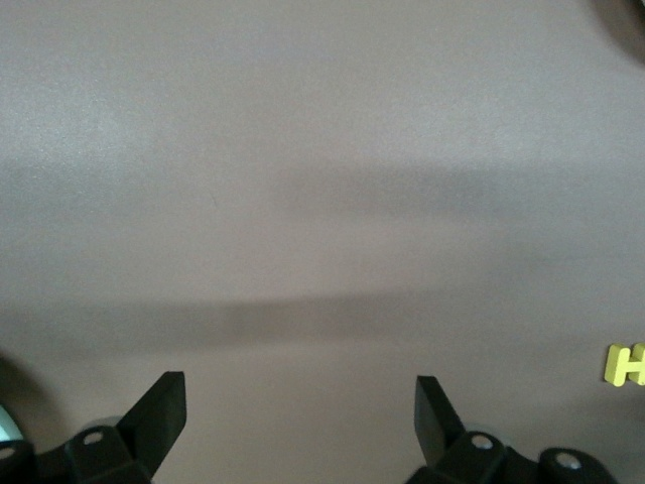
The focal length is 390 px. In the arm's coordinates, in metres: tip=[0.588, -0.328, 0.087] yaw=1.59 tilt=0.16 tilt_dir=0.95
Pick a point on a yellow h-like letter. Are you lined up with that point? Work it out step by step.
Yellow h-like letter: at (626, 363)
Where the gripper would land: (291, 316)
Error right in the picture ≈ 0.246 m
Error up in the picture ≈ -0.052 m
Picture right, in the arm's axes = (cos(yaw), sin(yaw)) = (cos(1.59), sin(1.59)) = (-0.019, 1.000)
Picture up, in the arm's axes = (-sin(yaw), cos(yaw)) = (-1.000, -0.019)
Move = error right × picture right + error up × picture up = 0.246 × (-0.019, 1.000) + (-0.052) × (-1.000, -0.019) = (0.047, 0.247) m
New position = tip + move = (0.588, -0.328) + (0.047, 0.247) = (0.635, -0.081) m
Distance to move = √(0.047² + 0.247²) = 0.251 m
Lined up (within 0.02 m)? 0.251 ≥ 0.02, so no
